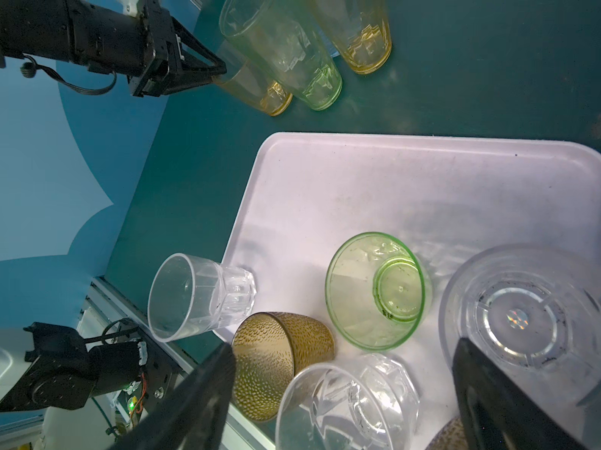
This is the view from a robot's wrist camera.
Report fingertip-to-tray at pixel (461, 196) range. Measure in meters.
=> 0.191
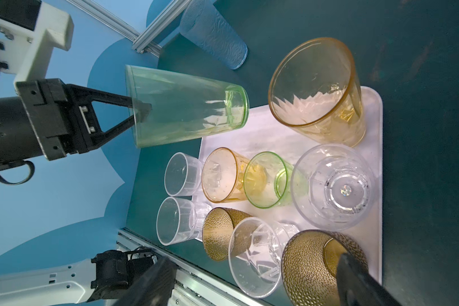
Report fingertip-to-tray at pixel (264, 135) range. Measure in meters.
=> 0.300
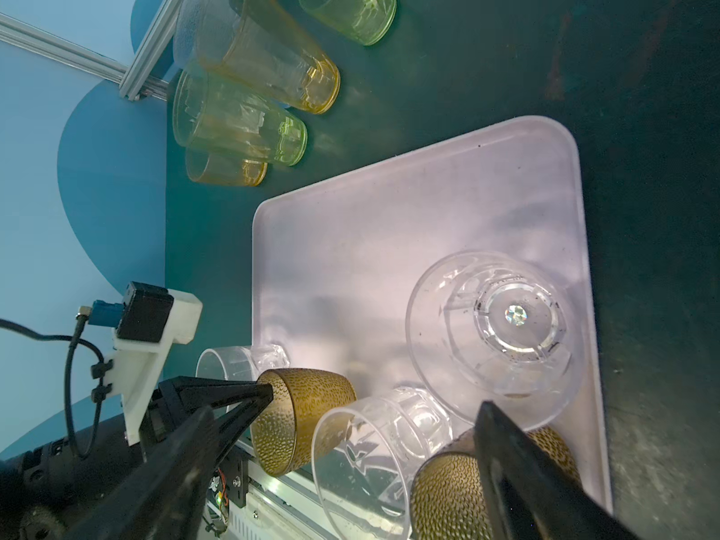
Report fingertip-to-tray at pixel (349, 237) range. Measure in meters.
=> 0.246
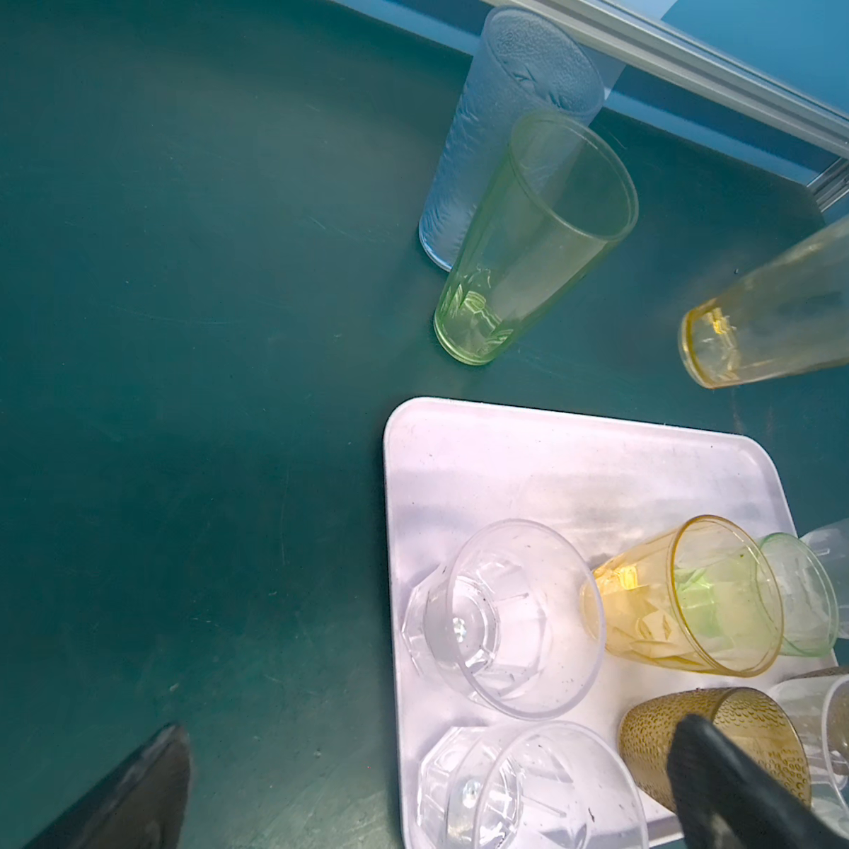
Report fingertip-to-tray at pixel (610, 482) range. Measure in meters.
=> 0.318
